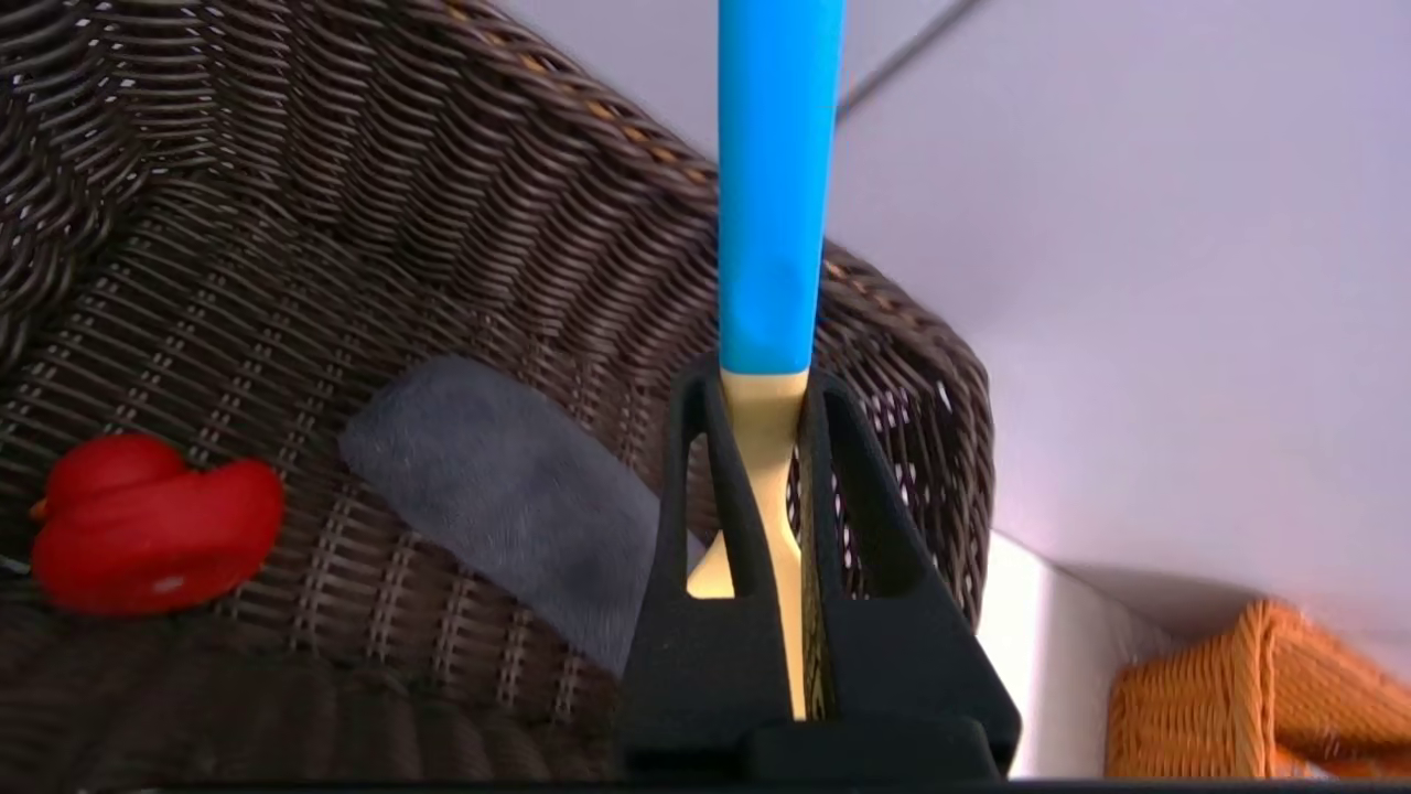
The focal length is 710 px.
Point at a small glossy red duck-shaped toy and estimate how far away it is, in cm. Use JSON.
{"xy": [155, 529], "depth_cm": 16.6}
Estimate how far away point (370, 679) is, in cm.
21.5
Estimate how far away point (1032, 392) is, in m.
0.27
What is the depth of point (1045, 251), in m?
0.21
